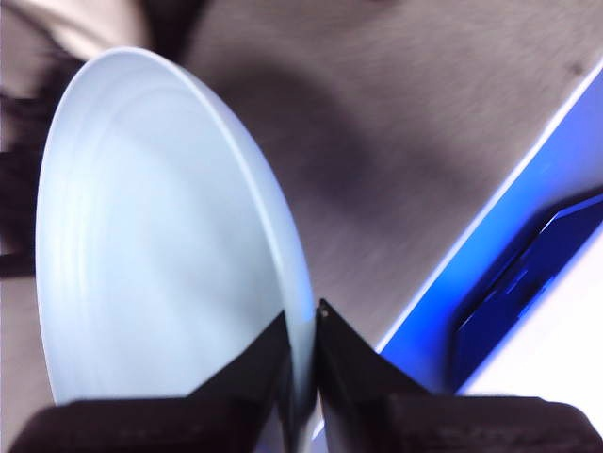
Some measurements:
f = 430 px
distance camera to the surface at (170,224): 19.1 cm.
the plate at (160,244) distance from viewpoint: 19.6 cm.
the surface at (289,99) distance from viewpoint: 30.8 cm.
